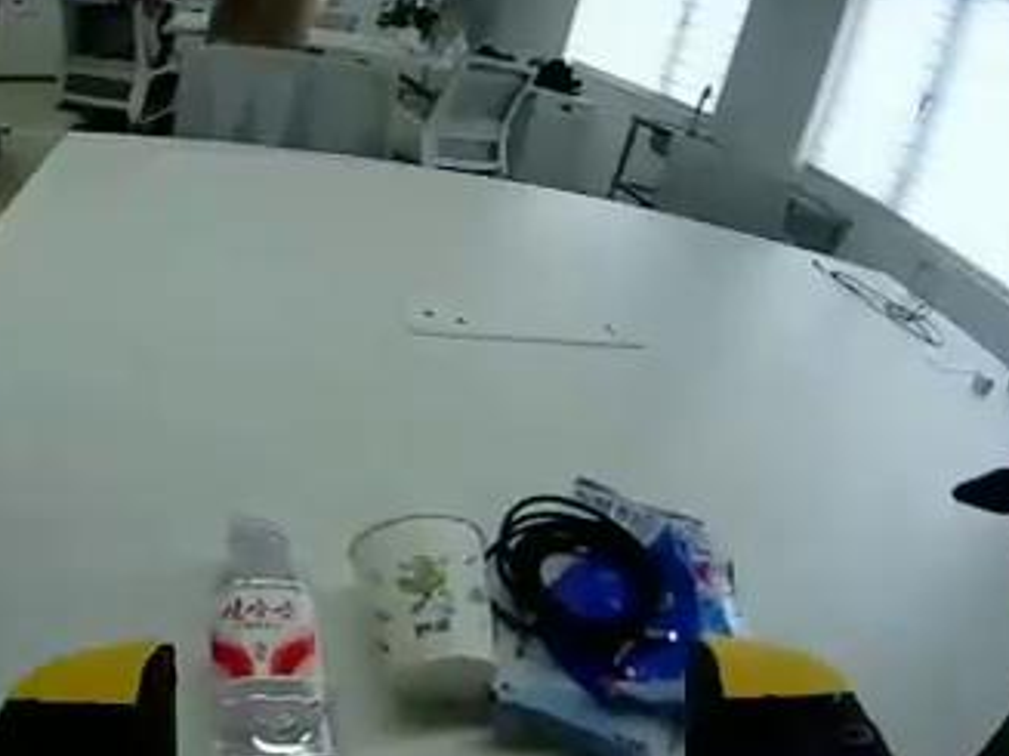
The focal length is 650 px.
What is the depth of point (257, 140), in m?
1.159
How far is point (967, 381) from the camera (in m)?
1.095
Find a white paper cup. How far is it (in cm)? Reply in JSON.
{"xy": [418, 563], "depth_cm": 30.4}
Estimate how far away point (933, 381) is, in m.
0.996
